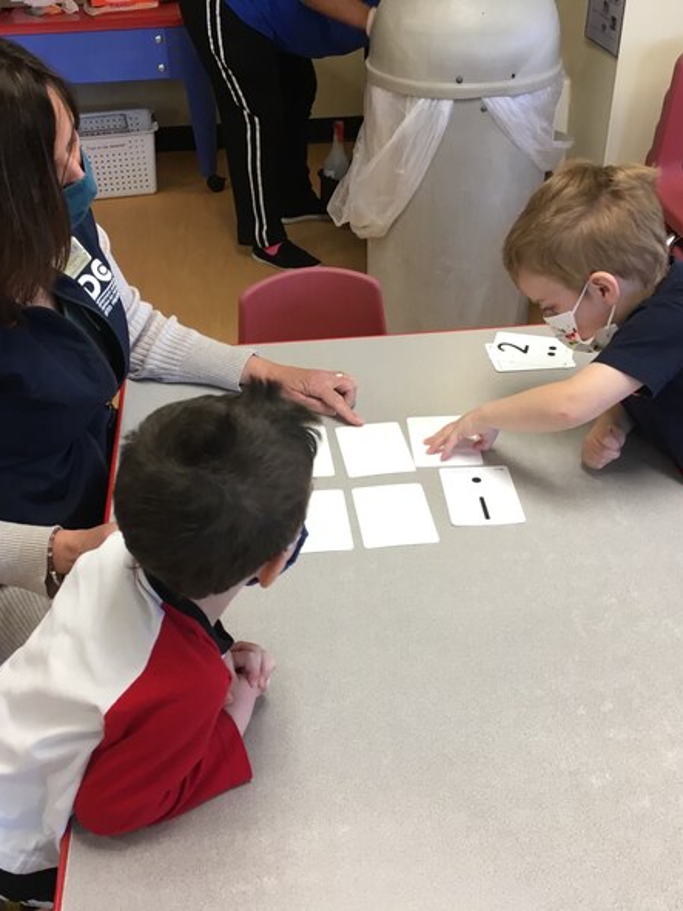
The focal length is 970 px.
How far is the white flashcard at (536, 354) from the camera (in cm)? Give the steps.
Opposite edges: (487, 354), (573, 350)
Real size ≈ 13.8 cm
Size in the image = √((573 − 487)² + (354 − 350)²) = 86 px
Distance = focal length × real size ÷ size in the image = 970 × 13.8 ÷ 86 = 155.7 cm
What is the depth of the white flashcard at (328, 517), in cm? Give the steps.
Opposite edges: (328, 489), (328, 552)
Real size ≈ 7.8 cm
Size in the image = 552 − 489 = 63 px
Distance = focal length × real size ÷ size in the image = 970 × 7.8 ÷ 63 = 120.1 cm
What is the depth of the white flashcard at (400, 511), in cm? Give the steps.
Opposite edges: (356, 516), (432, 517)
Real size ≈ 9.6 cm
Size in the image = √((432 − 356)² + (517 − 516)²) = 76 px
Distance = focal length × real size ÷ size in the image = 970 × 9.6 ÷ 76 = 122.5 cm
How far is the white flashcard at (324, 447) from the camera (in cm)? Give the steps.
Opposite edges: (322, 423), (320, 477)
Real size ≈ 7.4 cm
Size in the image = √((322 − 320)² + (477 − 423)²) = 54 px
Distance = focal length × real size ÷ size in the image = 970 × 7.4 ÷ 54 = 132.9 cm
